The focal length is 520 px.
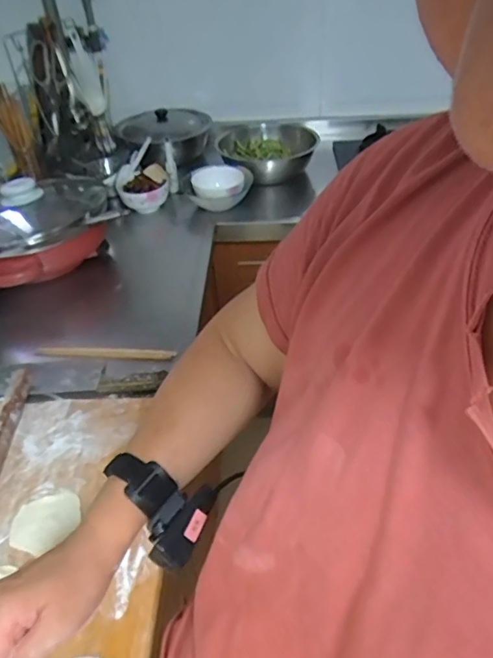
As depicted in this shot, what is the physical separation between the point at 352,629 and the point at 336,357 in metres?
0.124

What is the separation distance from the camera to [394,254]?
24.4 centimetres

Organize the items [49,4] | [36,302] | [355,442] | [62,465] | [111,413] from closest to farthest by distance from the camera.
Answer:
[355,442] < [62,465] < [111,413] < [36,302] < [49,4]

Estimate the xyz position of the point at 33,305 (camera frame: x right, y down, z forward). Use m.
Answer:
(-0.397, -0.044, 0.968)

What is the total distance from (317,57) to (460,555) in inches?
62.48

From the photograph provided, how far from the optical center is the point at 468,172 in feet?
0.754

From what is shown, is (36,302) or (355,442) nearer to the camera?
(355,442)

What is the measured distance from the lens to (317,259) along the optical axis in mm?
292

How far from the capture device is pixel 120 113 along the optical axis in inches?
57.25

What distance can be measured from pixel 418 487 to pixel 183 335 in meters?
0.862

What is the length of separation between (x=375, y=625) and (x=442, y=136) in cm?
22.2

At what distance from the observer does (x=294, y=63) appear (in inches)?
59.36

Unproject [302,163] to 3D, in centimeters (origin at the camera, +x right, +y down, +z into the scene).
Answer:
(14.6, -43.1, 135.1)

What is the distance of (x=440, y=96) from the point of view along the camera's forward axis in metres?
1.547

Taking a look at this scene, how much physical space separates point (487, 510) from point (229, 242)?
1083 millimetres

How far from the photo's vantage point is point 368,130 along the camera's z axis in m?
1.586

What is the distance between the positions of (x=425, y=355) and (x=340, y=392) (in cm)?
5.1

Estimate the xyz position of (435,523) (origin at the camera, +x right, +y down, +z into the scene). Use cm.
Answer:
(7.3, 7.5, 20.2)

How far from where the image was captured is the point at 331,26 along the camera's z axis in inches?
58.17

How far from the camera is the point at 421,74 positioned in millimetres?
1551

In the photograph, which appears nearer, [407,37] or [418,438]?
[418,438]

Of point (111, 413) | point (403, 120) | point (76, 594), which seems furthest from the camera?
point (403, 120)

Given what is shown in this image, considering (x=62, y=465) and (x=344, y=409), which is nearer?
(x=344, y=409)
